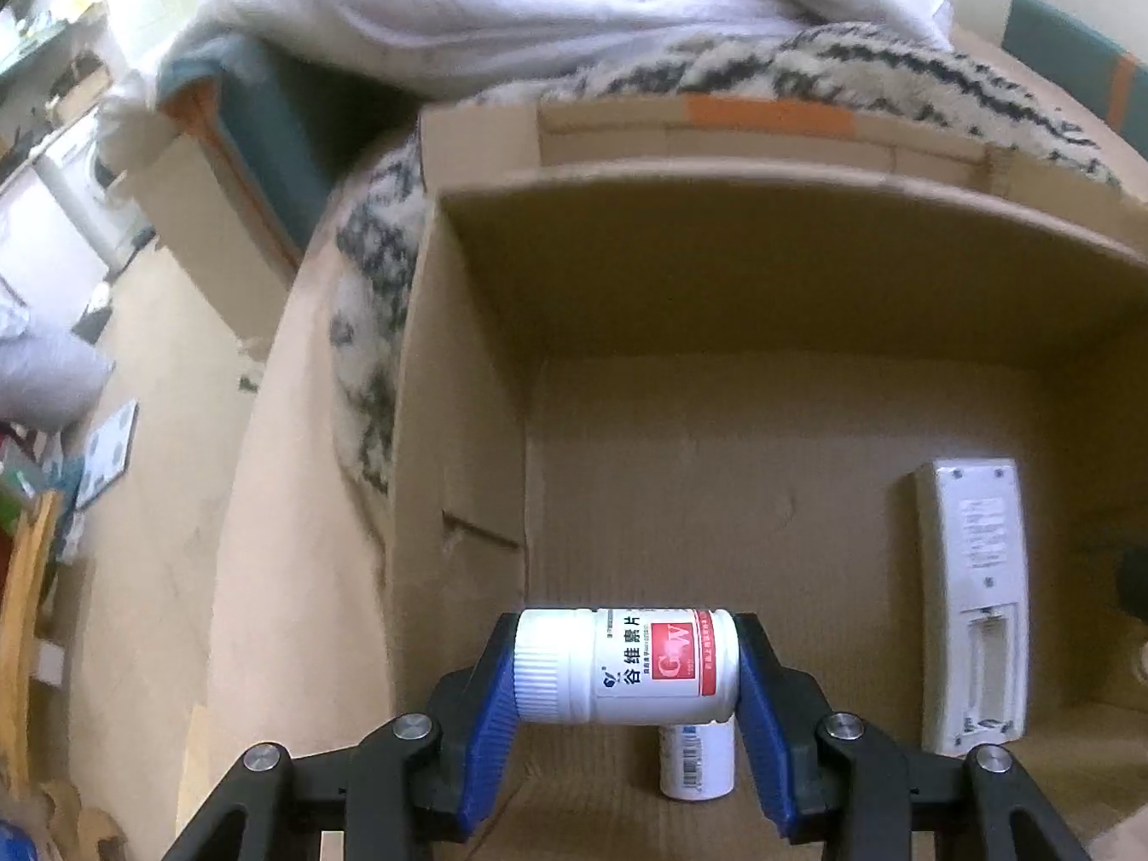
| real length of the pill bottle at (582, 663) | 4.6cm |
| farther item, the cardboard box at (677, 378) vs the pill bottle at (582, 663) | the cardboard box |
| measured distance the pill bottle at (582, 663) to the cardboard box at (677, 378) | 14.4cm |
